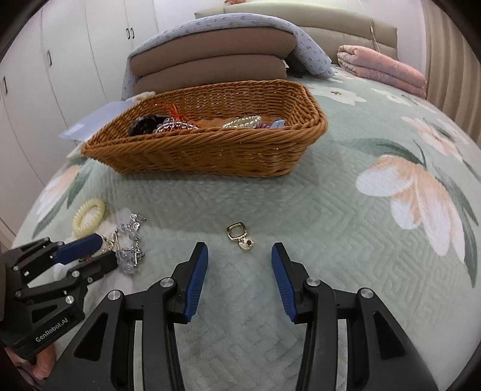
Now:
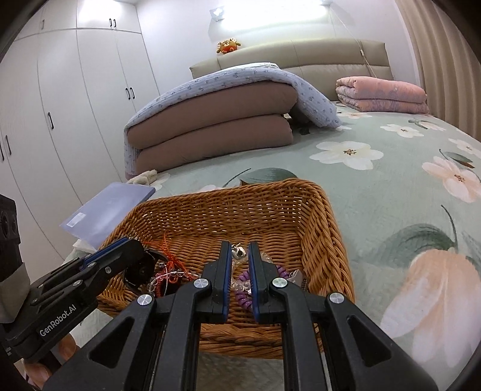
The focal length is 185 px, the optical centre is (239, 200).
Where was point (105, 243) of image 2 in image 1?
[112, 120]
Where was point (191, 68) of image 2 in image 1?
[196, 13]
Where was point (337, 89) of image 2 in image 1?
[338, 54]
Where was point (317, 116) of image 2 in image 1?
[311, 64]
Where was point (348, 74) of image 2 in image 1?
[352, 43]
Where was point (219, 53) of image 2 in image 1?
[226, 3]
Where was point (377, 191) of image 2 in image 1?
[354, 115]
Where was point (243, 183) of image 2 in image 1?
hidden
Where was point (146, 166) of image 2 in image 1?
[145, 89]
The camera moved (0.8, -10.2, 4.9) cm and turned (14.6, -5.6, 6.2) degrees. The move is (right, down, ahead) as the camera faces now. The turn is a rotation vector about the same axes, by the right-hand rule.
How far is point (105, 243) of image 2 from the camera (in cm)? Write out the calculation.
Match in image 1: (112, 120)
Lens distortion: too large to triangulate
Estimated depth ~ 20.4 cm
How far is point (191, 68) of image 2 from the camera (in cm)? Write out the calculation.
Match in image 1: (196, 13)
Lens distortion: too large to triangulate
Estimated depth ~ 134.8 cm
